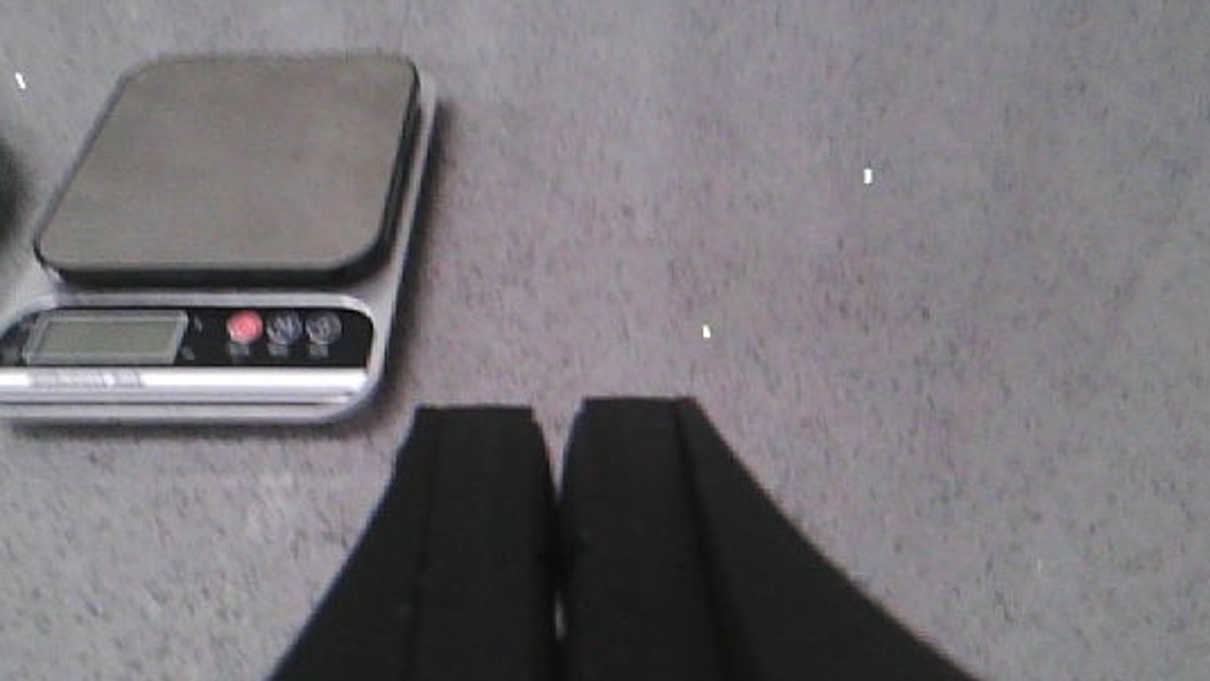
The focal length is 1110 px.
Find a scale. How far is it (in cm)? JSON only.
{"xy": [213, 279], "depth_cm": 41.9}
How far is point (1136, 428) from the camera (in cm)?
38.5
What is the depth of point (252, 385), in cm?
39.0
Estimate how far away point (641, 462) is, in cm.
10.2
